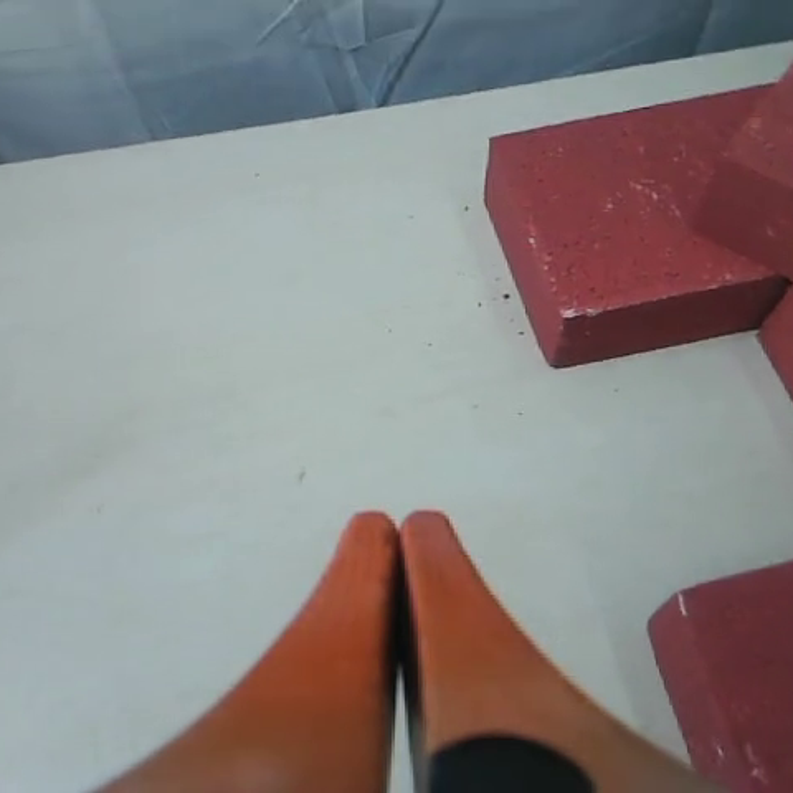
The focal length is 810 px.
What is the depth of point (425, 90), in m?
0.552
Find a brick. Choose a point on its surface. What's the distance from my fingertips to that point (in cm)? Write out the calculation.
Where the fingertips would meet: pixel (400, 576), depth: about 12.0 cm
Brick: pixel (595, 197), depth: about 40.4 cm
Ahead = object depth - fingertip depth = 40.4 - 12.0 = 28.4 cm
Right of the fingertips: about 10.0 cm
Down from the fingertips: about -11.2 cm
Total distance = sqrt(ahead^2 + right^2 + down^2) = sqrt(28.4^2 + 10.0^2 + (-11.2)^2) = 32.1 cm
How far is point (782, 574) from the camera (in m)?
0.310
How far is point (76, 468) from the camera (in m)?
0.389
